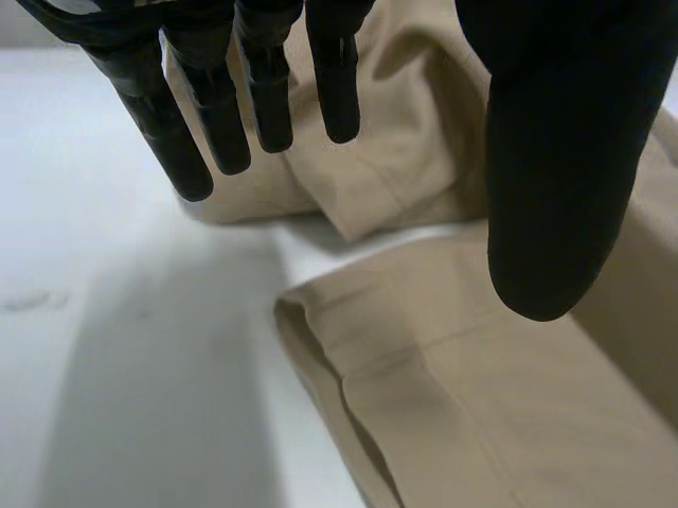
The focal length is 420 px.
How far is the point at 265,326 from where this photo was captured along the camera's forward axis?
0.174m

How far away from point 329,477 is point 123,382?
0.082 m

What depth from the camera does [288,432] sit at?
0.141 m

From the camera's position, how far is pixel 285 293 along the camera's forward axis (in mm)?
184

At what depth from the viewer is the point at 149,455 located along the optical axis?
0.435 feet

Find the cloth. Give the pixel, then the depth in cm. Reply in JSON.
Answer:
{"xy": [476, 402], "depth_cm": 15.3}

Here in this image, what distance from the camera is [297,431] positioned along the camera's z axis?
5.57 inches

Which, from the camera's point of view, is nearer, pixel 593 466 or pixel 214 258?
pixel 593 466

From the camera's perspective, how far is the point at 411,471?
133mm

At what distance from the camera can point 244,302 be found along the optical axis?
0.604 feet

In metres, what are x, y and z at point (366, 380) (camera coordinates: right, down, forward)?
(0.010, 0.046, 0.156)

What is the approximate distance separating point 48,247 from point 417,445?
0.196 meters

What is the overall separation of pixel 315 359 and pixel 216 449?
4.7 centimetres

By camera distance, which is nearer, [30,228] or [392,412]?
[392,412]

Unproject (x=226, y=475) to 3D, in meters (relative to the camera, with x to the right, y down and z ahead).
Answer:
(-0.036, 0.069, 0.129)

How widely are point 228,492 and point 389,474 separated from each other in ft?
0.165

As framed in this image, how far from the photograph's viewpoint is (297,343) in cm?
16.7
